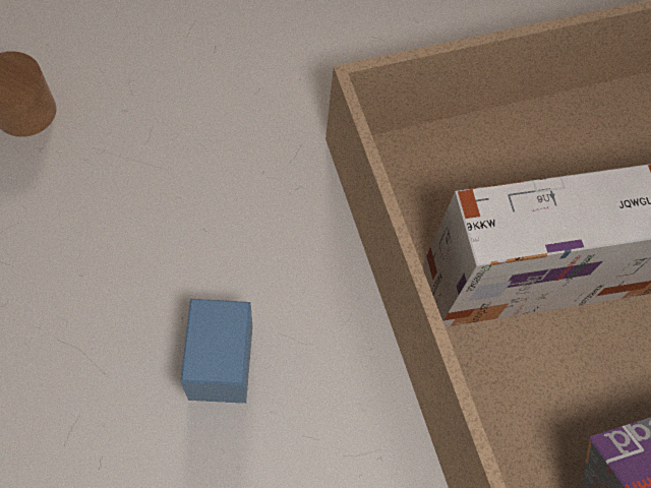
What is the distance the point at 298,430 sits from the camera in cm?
41.5

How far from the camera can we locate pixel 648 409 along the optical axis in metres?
0.428

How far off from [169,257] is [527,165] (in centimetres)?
23.2

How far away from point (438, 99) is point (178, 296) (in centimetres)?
20.0

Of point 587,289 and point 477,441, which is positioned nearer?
point 477,441

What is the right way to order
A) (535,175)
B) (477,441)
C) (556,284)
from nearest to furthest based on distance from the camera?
(477,441) < (556,284) < (535,175)

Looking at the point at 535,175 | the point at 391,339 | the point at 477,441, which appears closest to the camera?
the point at 477,441

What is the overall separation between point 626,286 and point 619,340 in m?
0.034

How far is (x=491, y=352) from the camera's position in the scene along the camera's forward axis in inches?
17.20

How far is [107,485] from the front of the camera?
39.8cm

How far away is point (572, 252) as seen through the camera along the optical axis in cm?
36.5

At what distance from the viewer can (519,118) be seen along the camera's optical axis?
505mm

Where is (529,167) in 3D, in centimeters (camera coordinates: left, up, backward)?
(-13.0, 4.9, -49.0)

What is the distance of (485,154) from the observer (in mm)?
492

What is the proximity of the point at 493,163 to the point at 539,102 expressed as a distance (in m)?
0.060

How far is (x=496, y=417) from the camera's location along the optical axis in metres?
0.421

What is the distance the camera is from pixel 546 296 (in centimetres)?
42.2

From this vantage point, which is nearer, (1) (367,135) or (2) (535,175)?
(1) (367,135)

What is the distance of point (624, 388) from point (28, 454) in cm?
32.6

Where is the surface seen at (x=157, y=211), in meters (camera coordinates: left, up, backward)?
(0.102, 0.019, -0.465)

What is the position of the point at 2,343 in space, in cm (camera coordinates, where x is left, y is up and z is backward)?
(17.9, -5.5, -42.6)

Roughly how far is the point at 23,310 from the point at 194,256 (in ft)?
0.328

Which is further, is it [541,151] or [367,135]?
[541,151]
